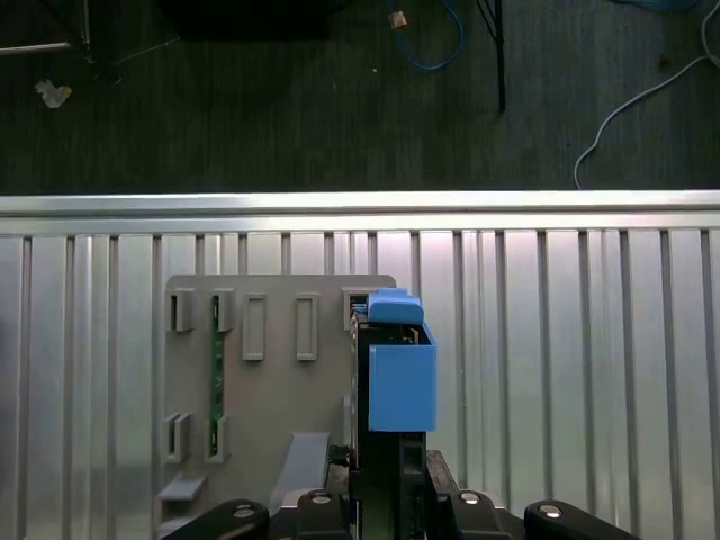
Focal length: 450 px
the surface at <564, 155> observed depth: 125.4 cm
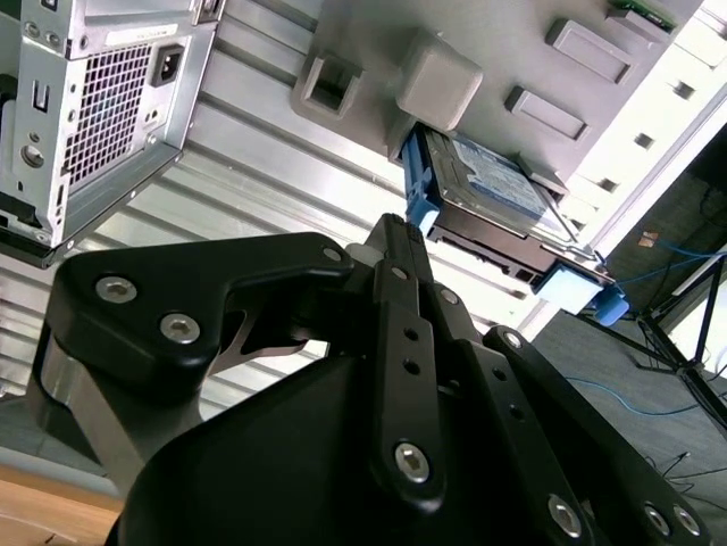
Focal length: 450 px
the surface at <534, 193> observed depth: 28.6 cm
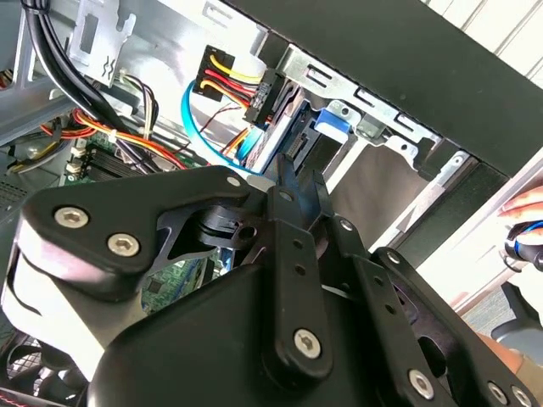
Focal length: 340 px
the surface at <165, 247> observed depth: 10.0 cm
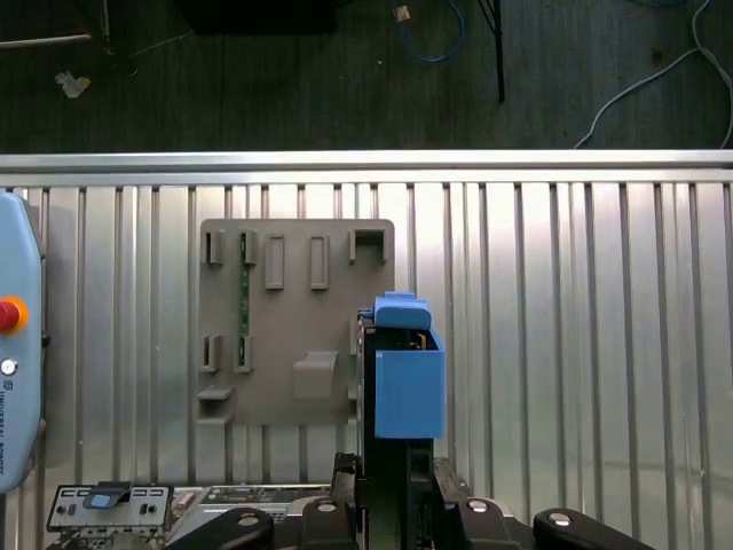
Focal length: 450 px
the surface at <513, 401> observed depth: 48.9 cm
